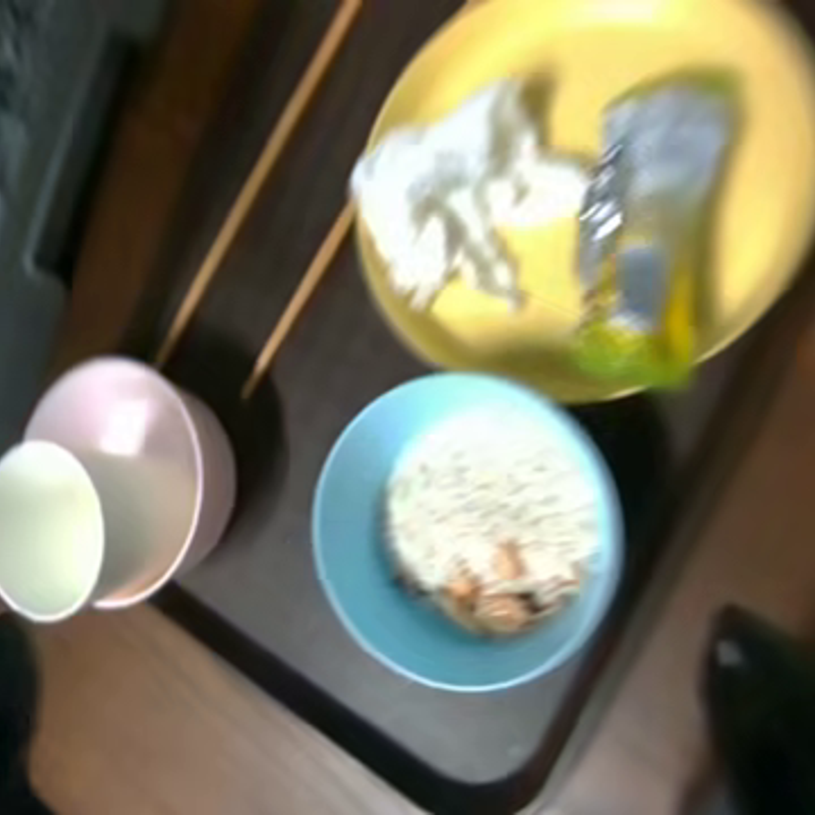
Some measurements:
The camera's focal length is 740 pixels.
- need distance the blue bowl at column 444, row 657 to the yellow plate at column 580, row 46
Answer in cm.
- 26.5cm
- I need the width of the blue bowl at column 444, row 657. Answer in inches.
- 4.9in
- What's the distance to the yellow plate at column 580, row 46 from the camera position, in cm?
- 31.3cm
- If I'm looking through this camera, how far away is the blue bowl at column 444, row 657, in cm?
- 30.1cm
